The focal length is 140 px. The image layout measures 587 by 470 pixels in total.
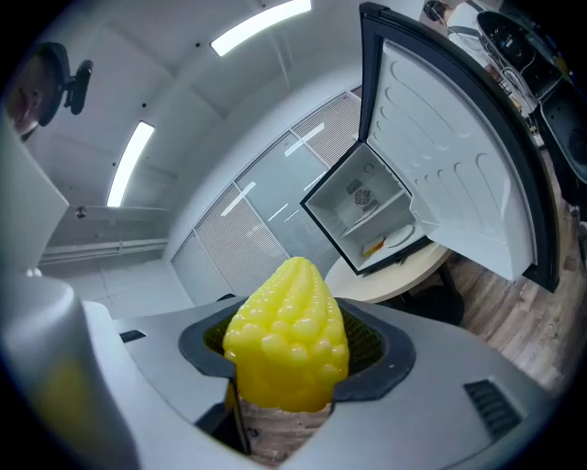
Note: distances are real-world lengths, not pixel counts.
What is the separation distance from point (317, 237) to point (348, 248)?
3.243 ft

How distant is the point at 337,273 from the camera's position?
0.91 metres

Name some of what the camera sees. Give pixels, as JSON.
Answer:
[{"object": "corn", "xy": [286, 344]}]

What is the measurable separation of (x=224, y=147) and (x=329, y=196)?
208.5 centimetres

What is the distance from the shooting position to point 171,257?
2281 mm

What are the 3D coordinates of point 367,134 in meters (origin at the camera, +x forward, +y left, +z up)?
(0.339, -0.221, 0.292)

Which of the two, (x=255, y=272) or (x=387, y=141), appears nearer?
(x=387, y=141)

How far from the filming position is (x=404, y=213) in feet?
1.83

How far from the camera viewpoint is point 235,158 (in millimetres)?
1832

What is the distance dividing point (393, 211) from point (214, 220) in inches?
86.83

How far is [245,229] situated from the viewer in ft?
6.04

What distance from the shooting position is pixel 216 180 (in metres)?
1.92

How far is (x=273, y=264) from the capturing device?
5.799 feet

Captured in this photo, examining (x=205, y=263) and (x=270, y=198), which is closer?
(x=270, y=198)

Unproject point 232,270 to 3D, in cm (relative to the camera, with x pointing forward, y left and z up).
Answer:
(192.7, 91.6, -58.2)

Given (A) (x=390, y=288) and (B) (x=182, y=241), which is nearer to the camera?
(A) (x=390, y=288)

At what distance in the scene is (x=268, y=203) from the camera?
5.742 ft

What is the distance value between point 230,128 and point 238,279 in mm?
2385
